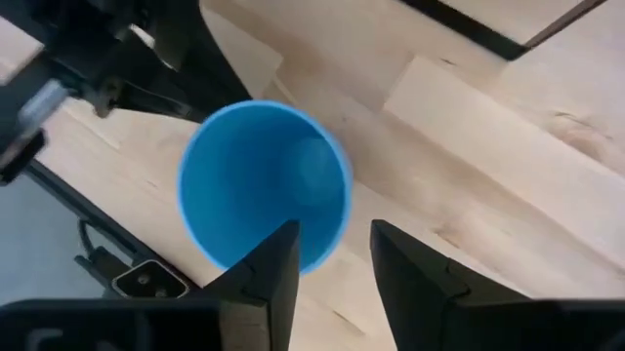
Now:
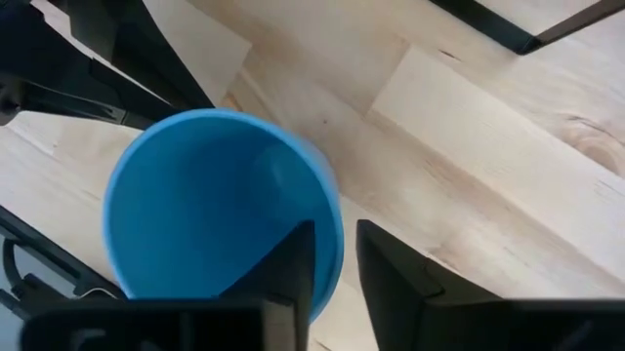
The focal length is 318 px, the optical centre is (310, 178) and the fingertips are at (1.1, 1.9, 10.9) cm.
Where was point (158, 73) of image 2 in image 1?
[214, 77]
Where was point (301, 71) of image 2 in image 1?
[324, 78]
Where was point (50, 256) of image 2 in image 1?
[115, 235]
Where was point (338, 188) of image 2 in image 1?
[353, 176]
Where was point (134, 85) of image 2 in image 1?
[197, 86]
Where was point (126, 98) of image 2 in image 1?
[191, 97]
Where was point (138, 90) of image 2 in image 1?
[200, 90]
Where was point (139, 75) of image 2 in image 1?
[200, 79]
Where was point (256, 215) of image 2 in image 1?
[285, 196]
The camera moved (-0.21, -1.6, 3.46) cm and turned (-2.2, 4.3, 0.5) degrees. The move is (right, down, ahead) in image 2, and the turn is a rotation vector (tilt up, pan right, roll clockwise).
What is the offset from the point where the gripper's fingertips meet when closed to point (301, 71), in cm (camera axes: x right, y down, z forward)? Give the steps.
In image 1: (324, 78)
Lens distortion: small
With the camera's turn undone = (324, 78) rotated by (2.2, -4.3, -0.5) degrees = (299, 64)
Disparity in y = 64 - 71 = -7 px, too small to triangulate
Estimated depth ≈ 17.9 cm
Right of the camera = (x - centre x) · depth / focal length = (301 - 310) · 17.9 / 318 = -0.5 cm
Down from the camera = (y - centre y) · depth / focal length = (71 - 178) · 17.9 / 318 = -6.0 cm
From the fingertips = (right, down, depth) - fingertips = (-0.5, -6.0, 17.9) - (1.1, 1.9, 10.9) = (-1.6, -7.9, 7.0) cm
Would closing now pinch that exact spot? no
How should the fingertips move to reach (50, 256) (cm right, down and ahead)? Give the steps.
In image 1: (115, 235)
Lens distortion: small
With the camera's turn undone = (115, 235) rotated by (2.2, -4.3, -0.5) degrees = (82, 227)
Disparity in x = 82 - 50 = 32 px
Pixels from centre = 82 - 310 = -228 px
Depth = (focal length · move right - pixels from centre · move ahead) / disparity = (318 · (-0.21) - (-228) · 3.46) / 32 = (-66.78 - (-788.88)) / 32 = 722.1 / 32 = 22.6 cm
Right of the camera ≈ -18.8 cm
Down from the camera ≈ 5.7 cm
From the fingertips = (right, down, depth) - fingertips = (-18.8, 5.7, 22.6) - (1.1, 1.9, 10.9) = (-19.9, 3.8, 11.7) cm
Would closing now pinch that exact spot? no
